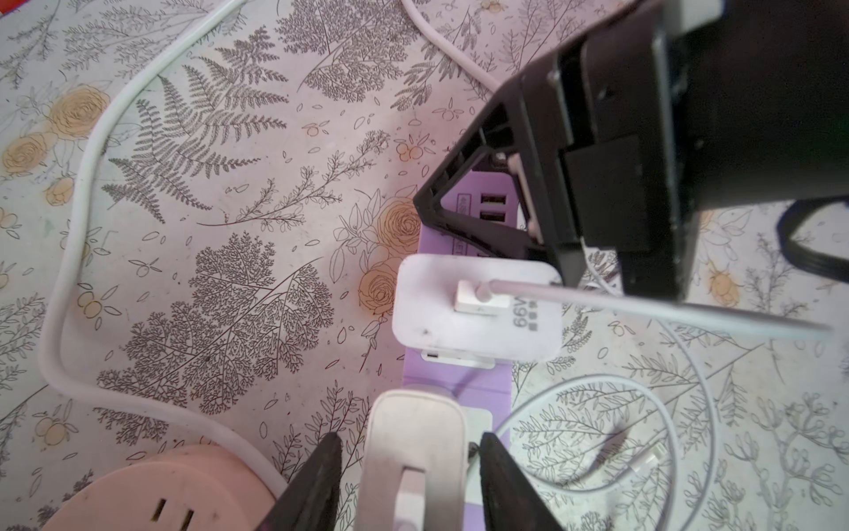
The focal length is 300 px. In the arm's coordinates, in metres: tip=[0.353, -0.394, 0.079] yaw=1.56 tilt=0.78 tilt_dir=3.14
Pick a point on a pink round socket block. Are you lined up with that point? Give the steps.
Pink round socket block: pixel (151, 491)
Going straight down, the gripper lands at: (411, 421)
Error right in the image: about -0.106 m
Error up in the image: about -0.021 m
Image right, in the arm's axes = (cos(yaw), sin(yaw)) = (cos(1.56), sin(1.56)) = (0.011, 1.000)
Image up, in the arm's axes = (-sin(yaw), cos(yaw)) = (-1.000, 0.011)
Move = error right * image right + error up * image up = -0.106 * (0.011, 1.000) + (-0.021) * (-1.000, 0.011) = (0.020, -0.106) m
Target = tip + move = (0.353, -0.394) + (0.020, -0.106) = (0.373, -0.500) m
Distance to move = sqrt(0.020^2 + (-0.106)^2) = 0.108 m
Lined up (within 0.02 m)? 0.108 >= 0.02, so no
